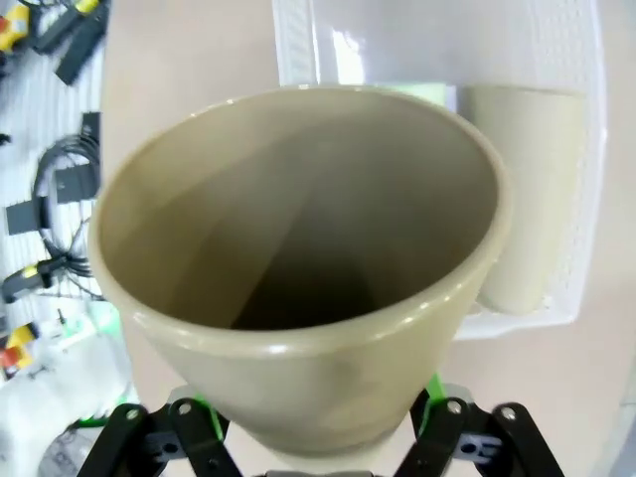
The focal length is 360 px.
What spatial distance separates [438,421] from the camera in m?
0.088

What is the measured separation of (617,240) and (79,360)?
2.487 ft

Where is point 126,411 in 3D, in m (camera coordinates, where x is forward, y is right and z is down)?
(0.087, -0.056, 0.046)

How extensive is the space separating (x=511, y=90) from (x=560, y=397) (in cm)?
32.8

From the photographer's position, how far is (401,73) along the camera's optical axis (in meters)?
0.278

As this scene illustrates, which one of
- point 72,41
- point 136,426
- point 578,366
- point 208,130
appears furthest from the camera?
point 72,41

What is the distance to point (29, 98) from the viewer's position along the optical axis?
0.488m

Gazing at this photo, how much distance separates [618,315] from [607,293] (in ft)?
0.113

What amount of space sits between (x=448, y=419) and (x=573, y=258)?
211mm

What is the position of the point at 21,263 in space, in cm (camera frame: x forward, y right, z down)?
(57.5, -63.2, 2.6)

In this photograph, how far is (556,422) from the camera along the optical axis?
12.44 inches

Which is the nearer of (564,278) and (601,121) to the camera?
(601,121)

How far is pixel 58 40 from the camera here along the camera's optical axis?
1.442ft

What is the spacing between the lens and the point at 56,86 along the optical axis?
18.72 inches

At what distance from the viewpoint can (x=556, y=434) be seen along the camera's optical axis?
1.045 feet

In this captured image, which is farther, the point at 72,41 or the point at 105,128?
the point at 72,41

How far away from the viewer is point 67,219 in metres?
0.518
